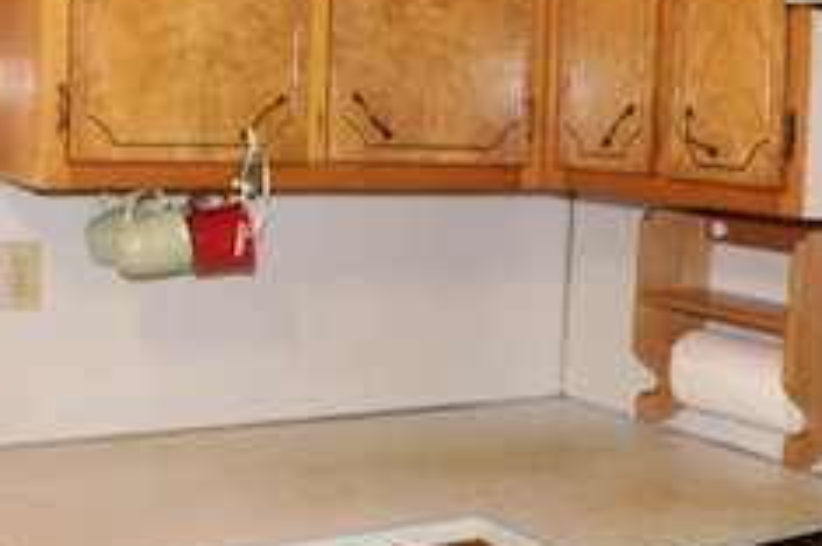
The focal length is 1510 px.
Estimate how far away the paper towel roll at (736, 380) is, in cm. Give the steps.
Endpoints: (668, 381), (804, 414)
Real size: about 22.3 cm
Size in the image = sqrt((804 - 668)^2 + (414 - 381)^2) = 140 px
Depth = focal length * real size / size in the image = 1510 * 22.3 / 140 = 240.5 cm
